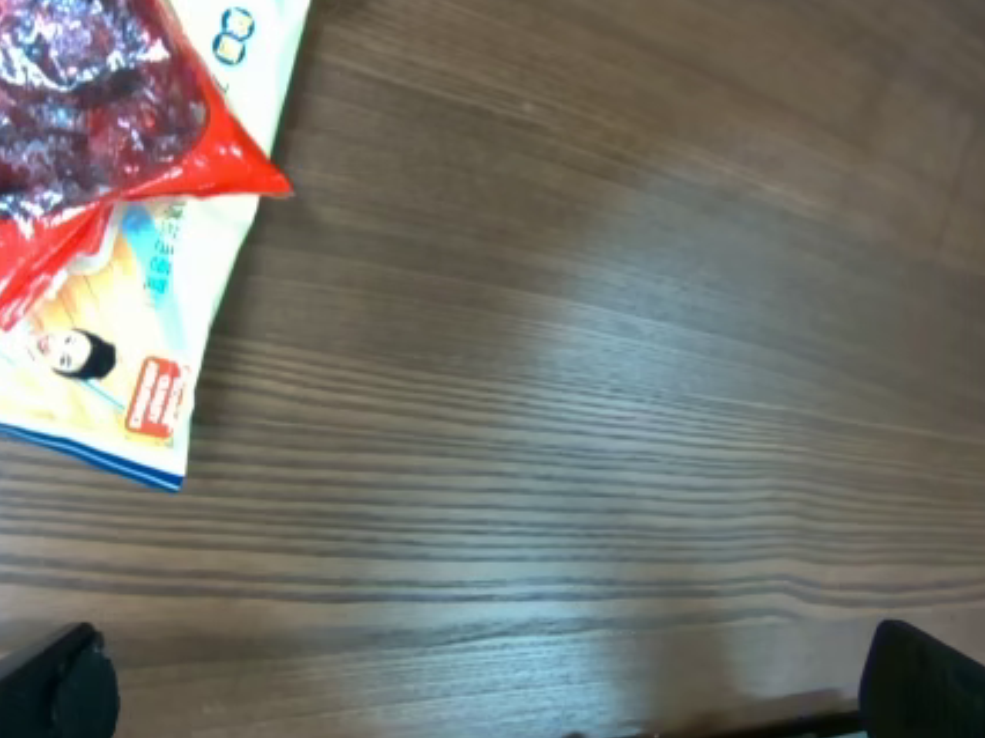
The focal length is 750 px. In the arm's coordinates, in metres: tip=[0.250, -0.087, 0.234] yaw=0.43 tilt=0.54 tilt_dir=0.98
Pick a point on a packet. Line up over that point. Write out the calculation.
Packet: at (75, 382)
Spot straight below the gripper: (212, 376)
Error right in the image ≈ -0.050 m
Error up in the image ≈ 0.008 m
Image right, in the arm's axes = (cos(yaw), sin(yaw)) = (cos(0.43), sin(0.43)) = (0.909, 0.417)
Image up, in the arm's axes = (-sin(yaw), cos(yaw)) = (-0.417, 0.909)
Move = error right * image right + error up * image up = -0.050 * (0.909, 0.417) + 0.008 * (-0.417, 0.909) = (-0.049, -0.014) m
Target = tip + move = (0.250, -0.087) + (-0.049, -0.014) = (0.201, -0.101) m
Length of the move = sqrt((-0.049)^2 + (-0.014)^2) = 0.051 m
Lined up before the move (within 0.02 m)? 0.051 >= 0.02, so no
